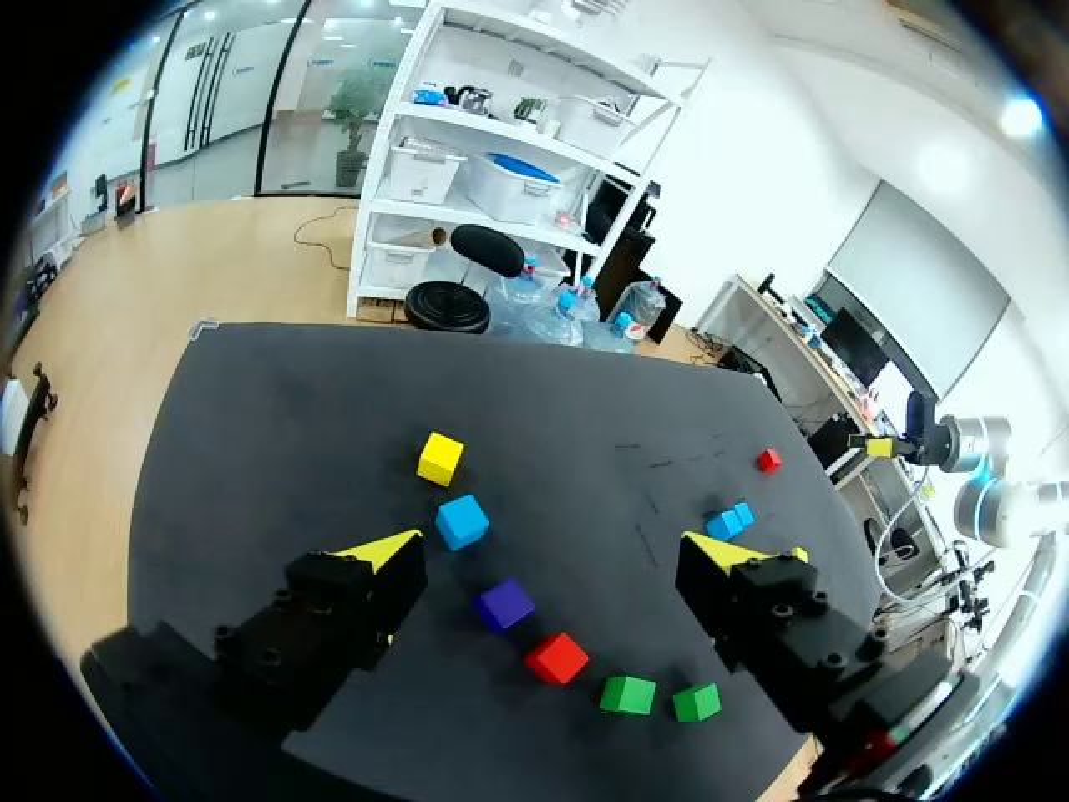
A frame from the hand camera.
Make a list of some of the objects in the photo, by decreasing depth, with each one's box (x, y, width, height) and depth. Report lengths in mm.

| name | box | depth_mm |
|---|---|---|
| clear plastic water bottle | [608, 277, 58, 64] | 1968 |
| clear plastic water bottle | [583, 312, 52, 42] | 1447 |
| clear plastic water bottle | [519, 292, 64, 54] | 1273 |
| white plastic storage bin | [361, 242, 73, 47] | 1264 |
| white metal shelf | [369, 179, 232, 77] | 1206 |
| white plastic storage bin | [466, 154, 95, 70] | 1153 |
| white plastic storage bin | [558, 95, 78, 64] | 1090 |
| white plastic storage bin | [389, 137, 77, 67] | 1019 |
| white metal shelf | [393, 102, 243, 80] | 901 |
| red cube | [757, 449, 26, 26] | 522 |
| blue cube | [705, 510, 38, 31] | 366 |
| yellow cube | [416, 433, 48, 53] | 277 |
| blue cube | [436, 495, 53, 56] | 246 |
| purple cube | [474, 578, 60, 54] | 218 |
| red cube | [524, 633, 66, 52] | 203 |
| green cube | [600, 675, 56, 40] | 196 |

